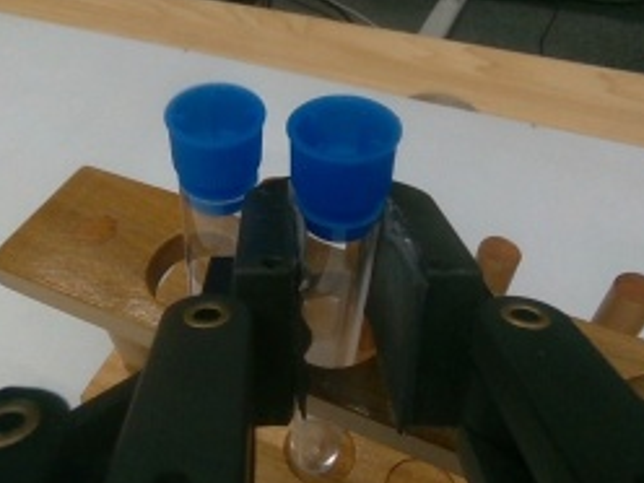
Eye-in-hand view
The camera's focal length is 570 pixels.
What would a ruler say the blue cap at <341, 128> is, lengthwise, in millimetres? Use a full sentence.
The overall length of the blue cap at <341, 128> works out to 19 millimetres.
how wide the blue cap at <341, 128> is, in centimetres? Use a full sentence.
The real width of the blue cap at <341, 128> is roughly 1.3 centimetres.
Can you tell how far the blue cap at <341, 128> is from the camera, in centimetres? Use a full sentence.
The distance between the lens and the blue cap at <341, 128> is 7.4 centimetres.
